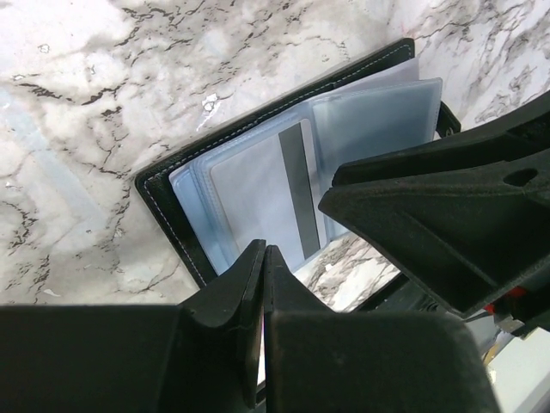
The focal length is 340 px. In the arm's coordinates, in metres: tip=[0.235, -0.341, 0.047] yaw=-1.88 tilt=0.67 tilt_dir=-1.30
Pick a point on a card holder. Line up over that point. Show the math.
Card holder: at (153, 184)
Where the gripper would land: (241, 232)
Gap right in the image ~ -0.034 m
Gap up in the image ~ 0.033 m
Image right, in the arm's axes = (cos(yaw), sin(yaw)) = (cos(-1.88), sin(-1.88)) = (-0.304, -0.953)
Image up, in the arm's axes = (-sin(yaw), cos(yaw)) = (0.953, -0.304)
Move = gap right * image right + gap up * image up = -0.034 * (-0.304, -0.953) + 0.033 * (0.953, -0.304) = (0.042, 0.022) m
Target = tip + move = (0.235, -0.341) + (0.042, 0.022) = (0.277, -0.319) m
Distance to move = sqrt(0.042**2 + 0.022**2) = 0.047 m
Lined up already (within 0.02 m)? 0.047 >= 0.02, so no
